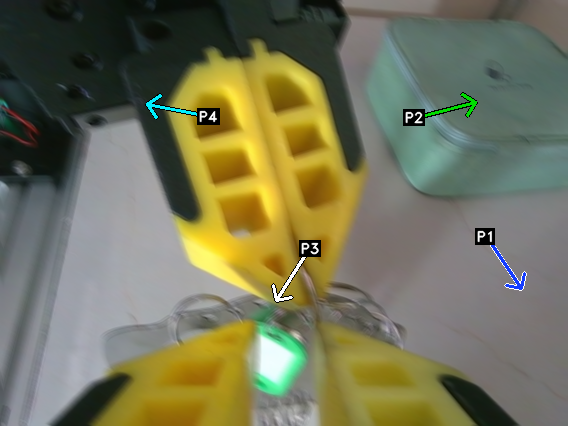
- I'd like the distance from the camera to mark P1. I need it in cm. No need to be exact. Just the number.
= 35
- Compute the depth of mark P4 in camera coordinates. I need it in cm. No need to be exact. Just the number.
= 8
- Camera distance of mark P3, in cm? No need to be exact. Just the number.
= 9
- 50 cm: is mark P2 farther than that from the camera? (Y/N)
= N
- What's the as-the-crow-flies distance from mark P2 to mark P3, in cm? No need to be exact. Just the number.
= 38
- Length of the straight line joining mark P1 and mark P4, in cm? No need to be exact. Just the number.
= 40
